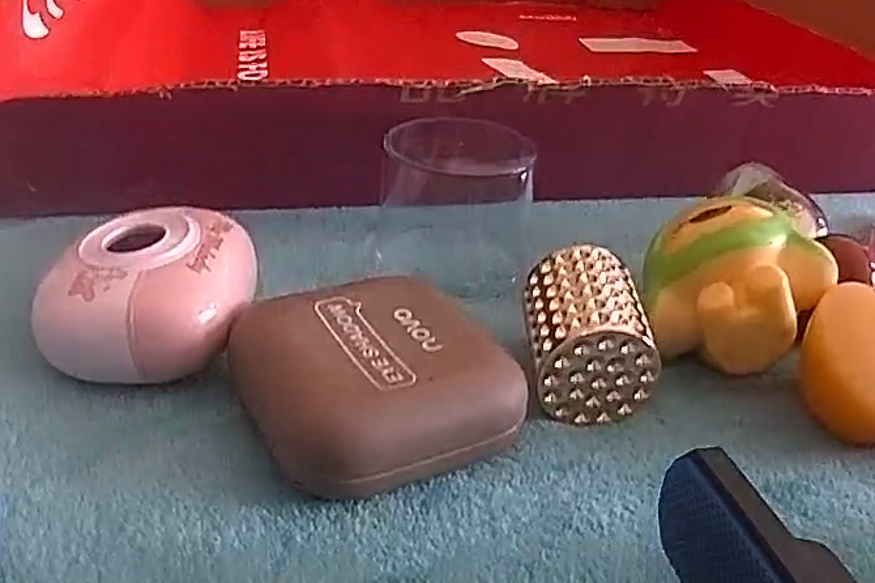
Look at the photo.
1. If the yellow-green toy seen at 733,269 were knocked straight sideways toward the closer of the photo's left and right edges, which edge would it head for, left or right? Return JSON.
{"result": "right"}
2. Would the gold studded cylinder seen at 588,328 have to move leftward in the image to sit directly above or below the yellow-green toy? Return JSON.
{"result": "no"}
3. If this photo were mirrored left to right, would the gold studded cylinder seen at 588,328 end up on the right half? Return JSON.
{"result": "no"}
